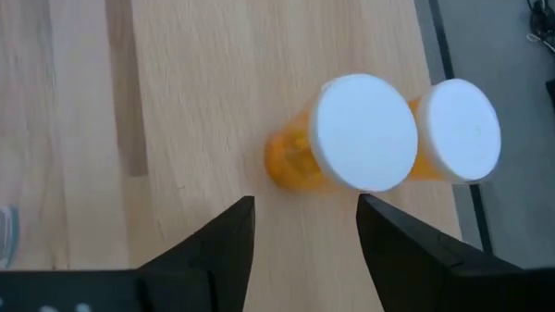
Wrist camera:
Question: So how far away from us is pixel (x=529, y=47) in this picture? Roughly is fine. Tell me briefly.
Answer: Roughly 184 centimeters.

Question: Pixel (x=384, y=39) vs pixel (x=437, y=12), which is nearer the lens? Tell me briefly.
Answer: Pixel (x=384, y=39) is nearer.

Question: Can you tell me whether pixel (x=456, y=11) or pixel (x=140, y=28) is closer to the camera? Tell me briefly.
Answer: Pixel (x=140, y=28) is closest.

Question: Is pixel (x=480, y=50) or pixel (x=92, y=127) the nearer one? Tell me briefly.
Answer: Pixel (x=92, y=127) sits closer.

